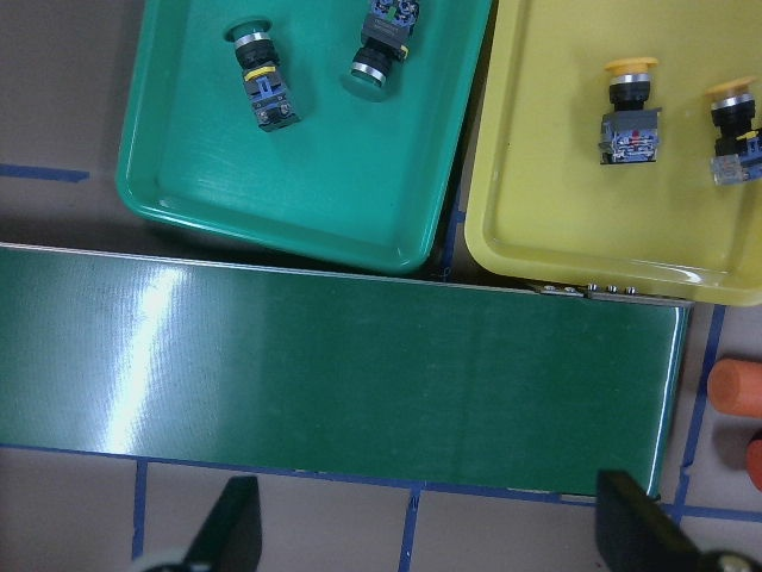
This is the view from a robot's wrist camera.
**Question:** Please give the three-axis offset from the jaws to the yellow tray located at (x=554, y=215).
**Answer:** right 12.8 centimeters, then up 8.3 centimeters, then forward 30.8 centimeters

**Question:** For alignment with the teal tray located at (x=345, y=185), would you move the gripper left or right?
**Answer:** left

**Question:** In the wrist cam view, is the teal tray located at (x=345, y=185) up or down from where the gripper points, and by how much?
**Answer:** up 10.7 centimeters

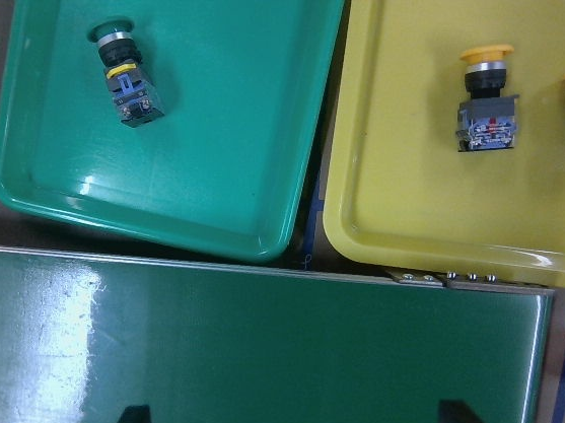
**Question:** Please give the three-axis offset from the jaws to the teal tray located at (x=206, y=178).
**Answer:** left 5.5 centimeters, then up 8.6 centimeters, then forward 25.1 centimeters

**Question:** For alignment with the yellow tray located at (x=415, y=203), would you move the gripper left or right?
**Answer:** right

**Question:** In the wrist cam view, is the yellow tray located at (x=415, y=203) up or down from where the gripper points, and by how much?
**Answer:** up 6.5 centimeters

